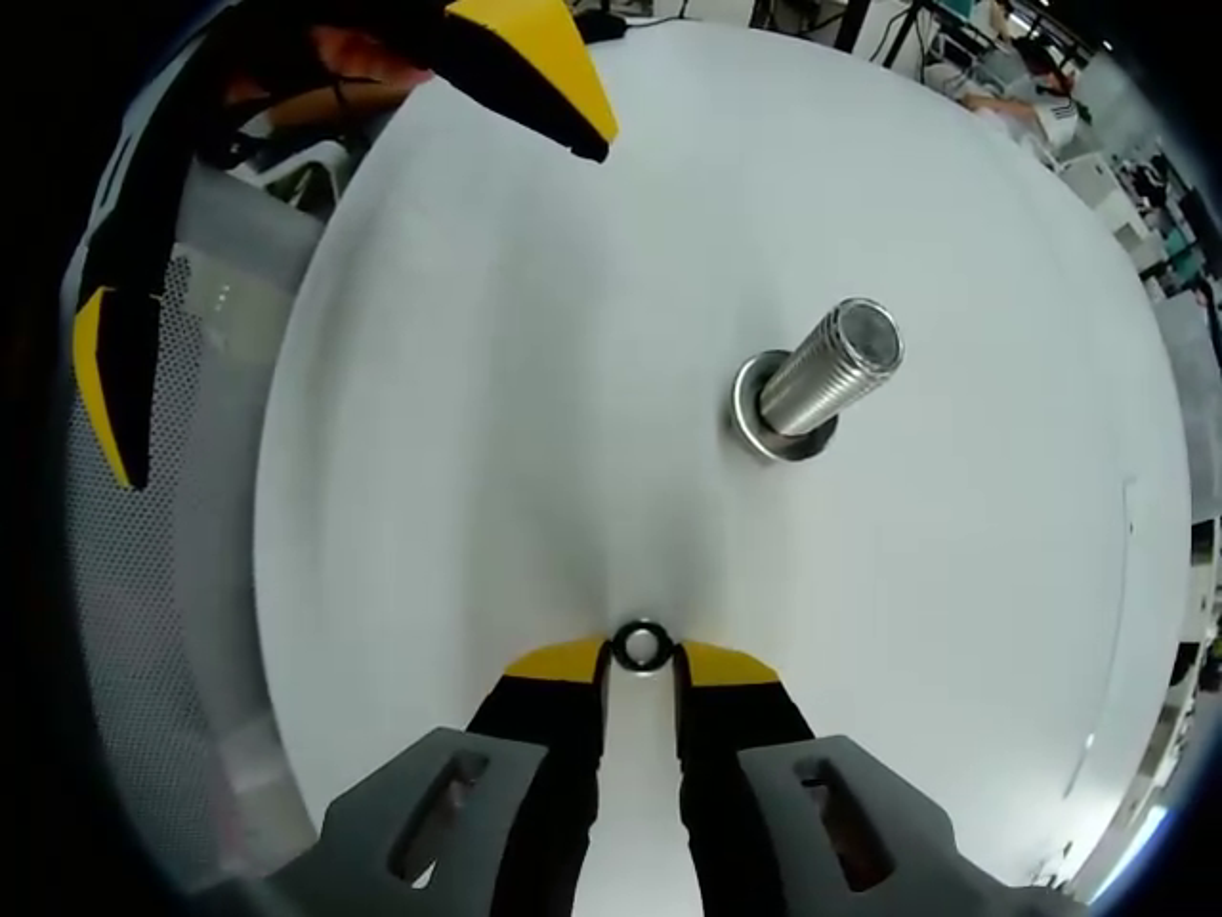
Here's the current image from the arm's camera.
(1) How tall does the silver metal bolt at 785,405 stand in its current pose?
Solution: about 66 millimeters
